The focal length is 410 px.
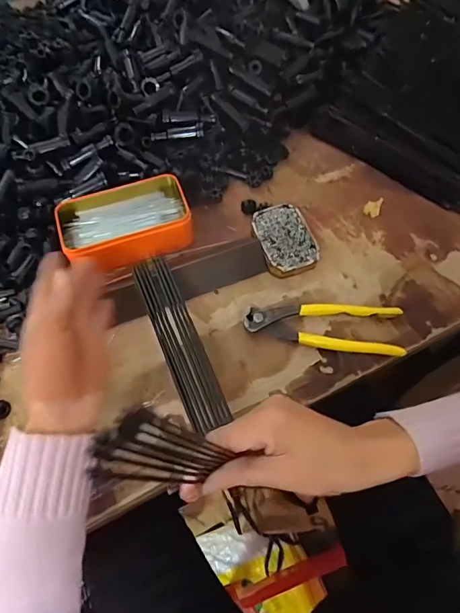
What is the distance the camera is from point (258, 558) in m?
0.97

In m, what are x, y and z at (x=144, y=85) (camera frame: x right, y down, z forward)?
(-0.107, -0.279, 0.523)

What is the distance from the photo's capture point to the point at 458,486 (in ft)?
2.55

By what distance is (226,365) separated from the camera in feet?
1.43

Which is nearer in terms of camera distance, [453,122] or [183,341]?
[183,341]

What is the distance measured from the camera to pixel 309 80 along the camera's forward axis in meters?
0.54

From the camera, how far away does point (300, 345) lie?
0.44 metres

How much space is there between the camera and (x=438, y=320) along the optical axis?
1.466 feet

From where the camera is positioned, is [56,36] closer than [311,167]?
No

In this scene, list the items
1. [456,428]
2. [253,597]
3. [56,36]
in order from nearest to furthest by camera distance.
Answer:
[456,428] → [56,36] → [253,597]

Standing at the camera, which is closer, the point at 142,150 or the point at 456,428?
the point at 456,428

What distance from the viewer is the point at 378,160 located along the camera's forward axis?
21.36 inches

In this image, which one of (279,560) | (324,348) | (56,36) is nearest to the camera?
(324,348)

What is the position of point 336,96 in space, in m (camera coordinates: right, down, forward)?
(0.144, -0.283, 0.558)

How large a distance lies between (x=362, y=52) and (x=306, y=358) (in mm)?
475

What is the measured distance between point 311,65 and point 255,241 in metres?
0.28

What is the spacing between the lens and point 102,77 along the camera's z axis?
1.775ft

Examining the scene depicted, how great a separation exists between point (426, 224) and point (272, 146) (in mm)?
215

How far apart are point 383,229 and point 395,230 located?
0.046 feet

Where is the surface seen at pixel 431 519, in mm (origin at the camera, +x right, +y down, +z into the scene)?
(237, 251, 489)

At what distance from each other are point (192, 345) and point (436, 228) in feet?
1.06

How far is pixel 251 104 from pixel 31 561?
526mm

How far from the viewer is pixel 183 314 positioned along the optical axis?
41.2 centimetres
